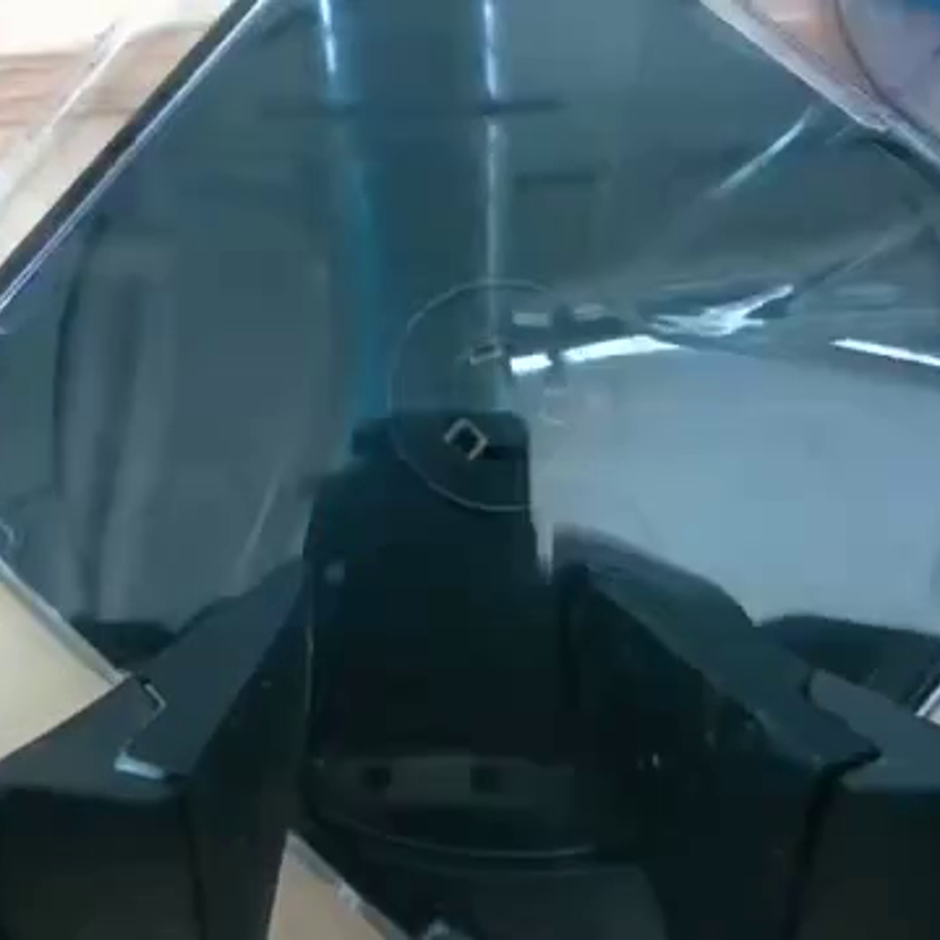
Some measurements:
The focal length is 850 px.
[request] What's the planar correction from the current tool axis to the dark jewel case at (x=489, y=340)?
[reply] Right by 0.5 cm, then up by 3.0 cm.
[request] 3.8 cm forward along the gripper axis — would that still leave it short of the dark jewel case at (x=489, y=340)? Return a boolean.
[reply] False
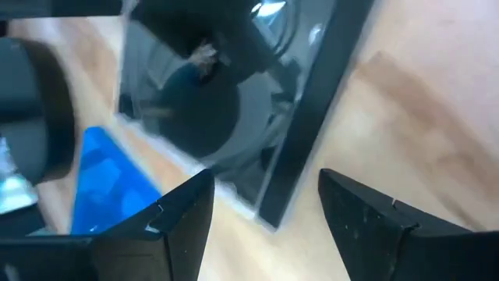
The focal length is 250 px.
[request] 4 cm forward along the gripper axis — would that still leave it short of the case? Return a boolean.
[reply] False
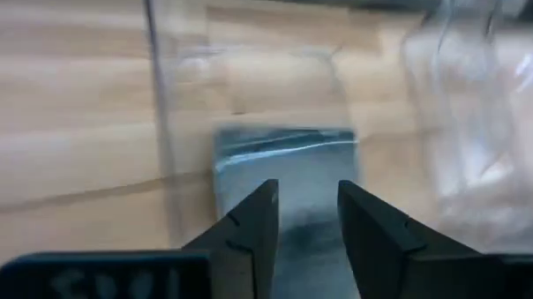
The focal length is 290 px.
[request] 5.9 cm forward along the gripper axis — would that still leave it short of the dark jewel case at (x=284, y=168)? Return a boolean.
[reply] True
